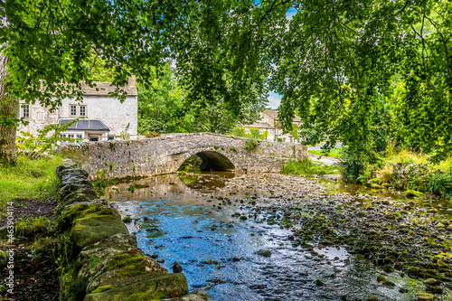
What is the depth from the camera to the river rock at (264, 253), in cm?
476.6
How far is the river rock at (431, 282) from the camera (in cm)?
373.4
